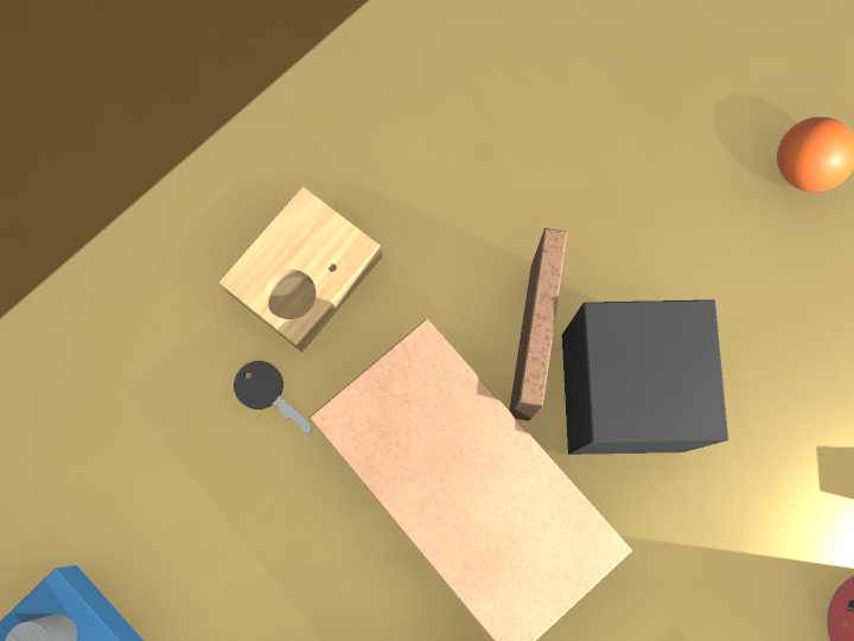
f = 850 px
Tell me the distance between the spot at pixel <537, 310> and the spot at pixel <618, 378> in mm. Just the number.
48
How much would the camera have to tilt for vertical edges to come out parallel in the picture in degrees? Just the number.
77
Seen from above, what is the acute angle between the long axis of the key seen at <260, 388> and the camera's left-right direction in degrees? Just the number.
25
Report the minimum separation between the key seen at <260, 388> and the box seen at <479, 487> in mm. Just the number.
6
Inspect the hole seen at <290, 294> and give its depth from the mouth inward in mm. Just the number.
16
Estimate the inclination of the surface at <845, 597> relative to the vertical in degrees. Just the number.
0
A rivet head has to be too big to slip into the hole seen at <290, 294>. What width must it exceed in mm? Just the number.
27
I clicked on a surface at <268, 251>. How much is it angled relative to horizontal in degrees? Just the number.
0
